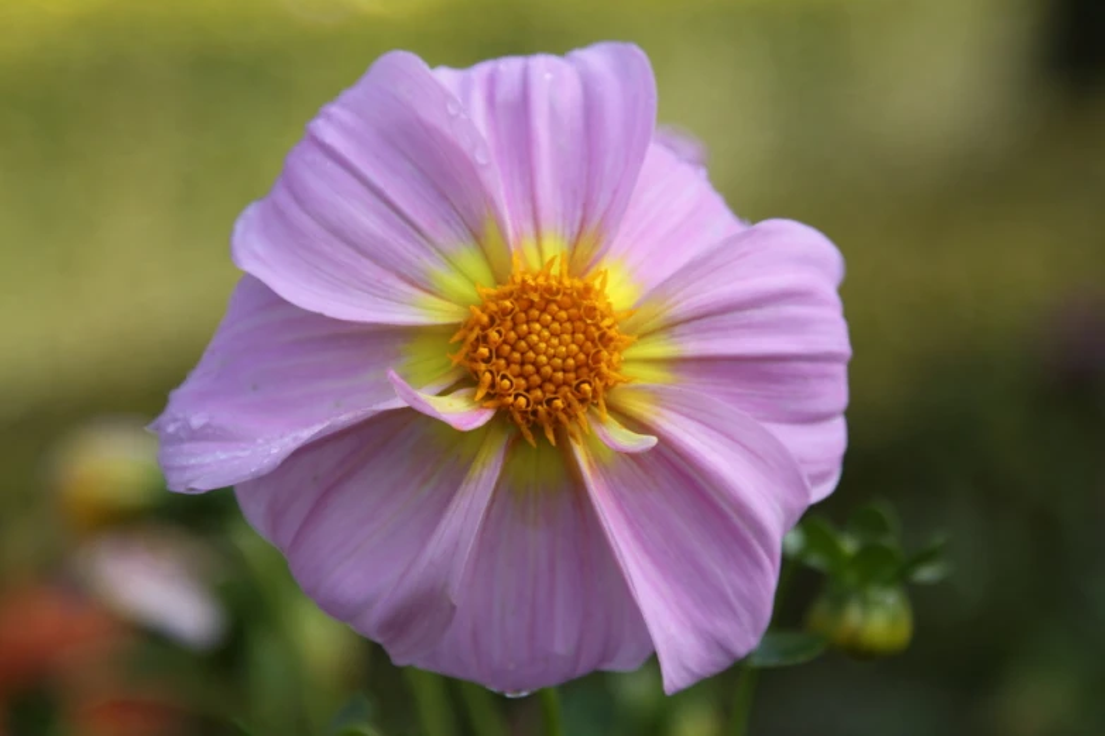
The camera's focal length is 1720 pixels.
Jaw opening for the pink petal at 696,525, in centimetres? about 2.3 cm
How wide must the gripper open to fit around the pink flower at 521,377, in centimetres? about 7.5 cm
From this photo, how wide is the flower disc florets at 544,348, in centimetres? about 2.3 cm
